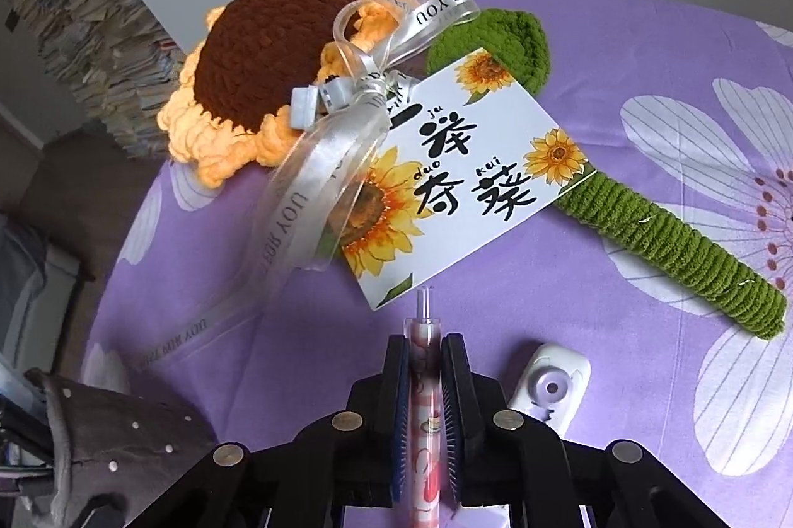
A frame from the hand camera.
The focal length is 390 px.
To move the crocheted sunflower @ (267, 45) toward the middle of the image, do I slide it right or left? Answer: right
Counting pixel rows from the top of the image, which of the crocheted sunflower or the card @ (470, 159) has the higher row index? Answer: the card
Rotating the picture 90 degrees counterclockwise, which would sit farther left, the crocheted sunflower or the card @ (470, 159)? Answer: the crocheted sunflower
If the crocheted sunflower got shoved toward the card @ (470, 159), would it move to the right from the camera's view? Answer: yes
